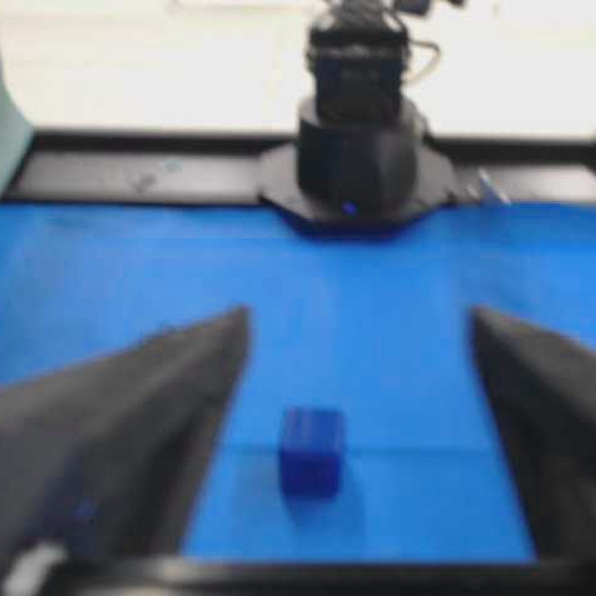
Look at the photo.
Prompt: Would a 0.06 m slot accommodate the blue block seen at [312, 451] widthwise? (Y/N)
Response: Y.

Prompt: Please tell me how long the blue block seen at [312, 451] is. Reply in plain English.
Response: About 0.056 m.

Prompt: From this vantage point, how far off is the blue block seen at [312, 451]? Reply in plain English.
Response: Close to 0.473 m.

